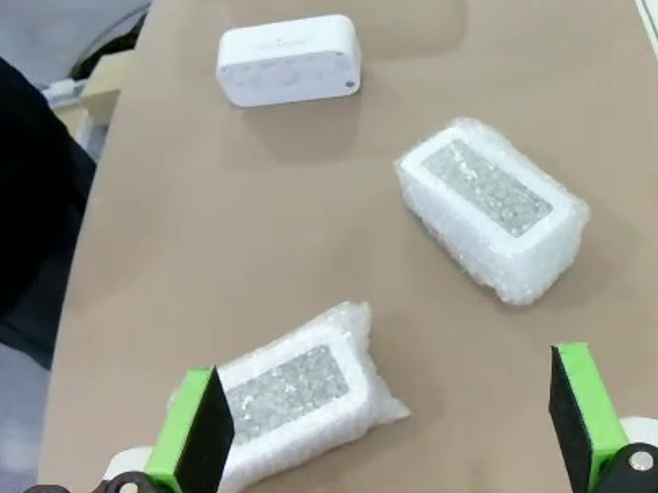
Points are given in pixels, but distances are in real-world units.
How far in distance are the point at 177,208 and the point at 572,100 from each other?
1.294ft

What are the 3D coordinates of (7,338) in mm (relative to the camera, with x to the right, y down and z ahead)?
(-472, 139, 781)

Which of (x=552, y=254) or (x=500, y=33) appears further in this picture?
(x=500, y=33)

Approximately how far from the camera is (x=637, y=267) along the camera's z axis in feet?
1.448

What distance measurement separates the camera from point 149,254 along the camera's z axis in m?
0.549

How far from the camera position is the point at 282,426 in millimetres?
396

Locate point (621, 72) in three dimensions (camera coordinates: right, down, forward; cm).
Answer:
(29.0, -17.1, 52.6)

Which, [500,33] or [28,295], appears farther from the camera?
[28,295]

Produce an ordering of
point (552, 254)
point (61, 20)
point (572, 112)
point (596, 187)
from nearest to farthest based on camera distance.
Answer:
1. point (552, 254)
2. point (596, 187)
3. point (572, 112)
4. point (61, 20)

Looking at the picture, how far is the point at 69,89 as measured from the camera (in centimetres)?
183.0

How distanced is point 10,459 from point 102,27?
65.74 inches

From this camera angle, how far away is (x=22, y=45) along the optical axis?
7.583 feet

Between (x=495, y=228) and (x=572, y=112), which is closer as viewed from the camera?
(x=495, y=228)

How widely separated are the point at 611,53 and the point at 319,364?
424 millimetres

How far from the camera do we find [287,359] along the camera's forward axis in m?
0.418

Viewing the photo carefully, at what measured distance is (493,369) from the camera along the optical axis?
0.436 m

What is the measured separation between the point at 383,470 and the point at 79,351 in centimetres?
29.7

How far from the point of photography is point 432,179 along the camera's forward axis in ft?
1.485

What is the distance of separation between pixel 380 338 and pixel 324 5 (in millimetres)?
397

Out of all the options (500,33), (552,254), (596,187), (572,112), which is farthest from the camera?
(500,33)

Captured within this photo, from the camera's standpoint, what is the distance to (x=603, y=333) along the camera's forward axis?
0.427 meters

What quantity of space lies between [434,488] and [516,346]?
0.125m

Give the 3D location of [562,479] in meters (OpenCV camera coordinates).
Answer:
(0.165, 0.172, 0.387)
